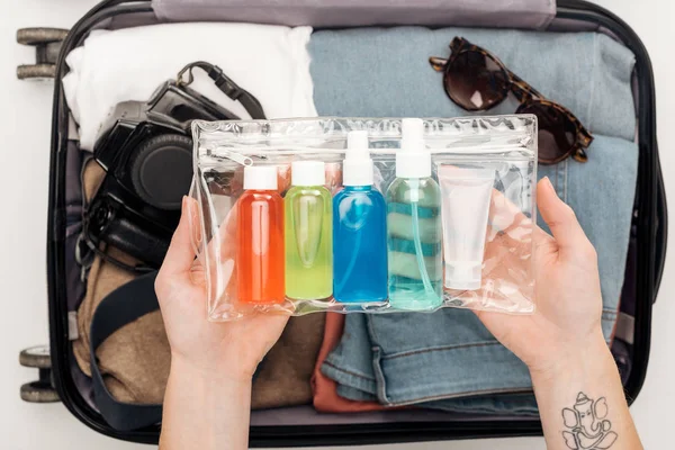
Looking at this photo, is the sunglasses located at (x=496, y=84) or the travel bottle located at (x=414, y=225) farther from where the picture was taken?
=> The sunglasses sits farther back.
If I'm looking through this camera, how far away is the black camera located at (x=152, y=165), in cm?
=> Roughly 63.5 centimetres from the viewpoint.
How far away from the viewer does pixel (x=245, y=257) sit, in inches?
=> Roughly 21.3 inches.
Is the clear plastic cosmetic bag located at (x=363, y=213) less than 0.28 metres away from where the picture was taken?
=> No.
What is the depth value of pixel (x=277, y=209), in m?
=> Looks like 0.541 metres.
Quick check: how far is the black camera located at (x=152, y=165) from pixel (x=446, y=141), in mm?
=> Estimated: 224 millimetres.
